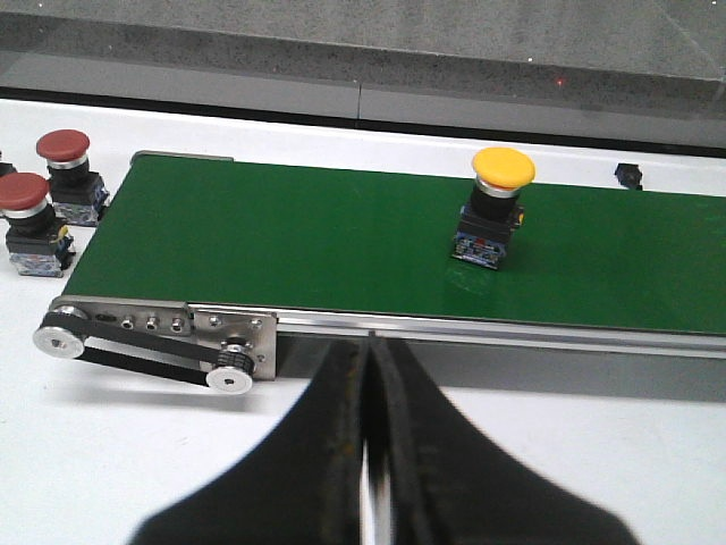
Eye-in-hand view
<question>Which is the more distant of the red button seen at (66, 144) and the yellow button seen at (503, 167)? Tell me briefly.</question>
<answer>The red button is the farther one.</answer>
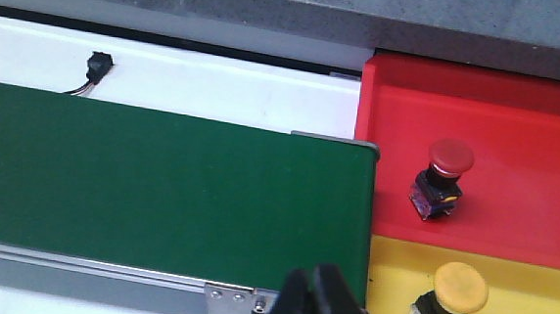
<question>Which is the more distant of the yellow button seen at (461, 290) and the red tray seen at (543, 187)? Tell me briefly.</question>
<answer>The red tray is the farther one.</answer>
